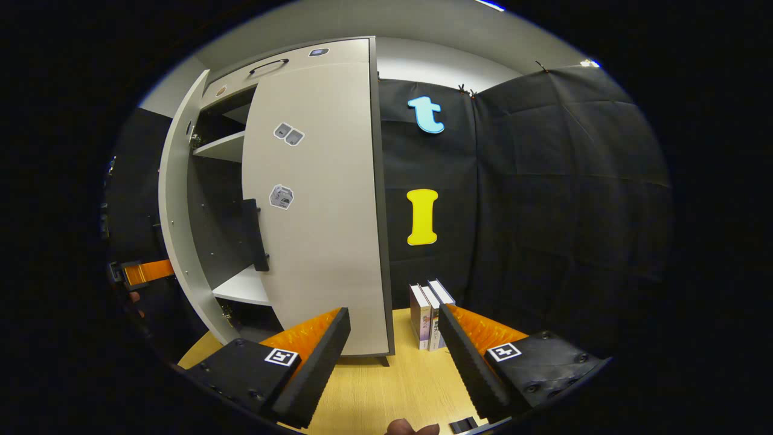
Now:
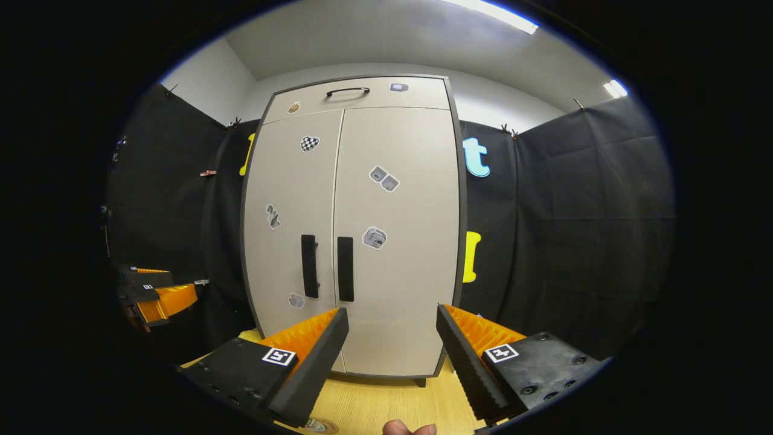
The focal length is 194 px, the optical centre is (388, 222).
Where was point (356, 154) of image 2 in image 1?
[265, 118]
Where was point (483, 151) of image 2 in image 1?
[436, 108]
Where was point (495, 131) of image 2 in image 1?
[451, 90]
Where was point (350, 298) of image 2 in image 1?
[269, 266]
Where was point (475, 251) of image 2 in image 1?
[433, 209]
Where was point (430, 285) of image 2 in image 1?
[351, 248]
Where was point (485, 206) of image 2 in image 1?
[440, 163]
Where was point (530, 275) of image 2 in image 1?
[497, 236]
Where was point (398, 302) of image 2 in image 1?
[321, 268]
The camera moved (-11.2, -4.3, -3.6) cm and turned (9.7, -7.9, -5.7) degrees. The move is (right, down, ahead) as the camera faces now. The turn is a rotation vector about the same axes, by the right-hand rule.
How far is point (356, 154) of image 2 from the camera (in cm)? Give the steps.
Same point in image 1: (265, 118)
Lens distortion: too large to triangulate
Depth ≈ 37.4 cm
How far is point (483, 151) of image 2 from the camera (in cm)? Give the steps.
Same point in image 1: (436, 108)
Lens distortion: too large to triangulate
Depth ≈ 103.5 cm
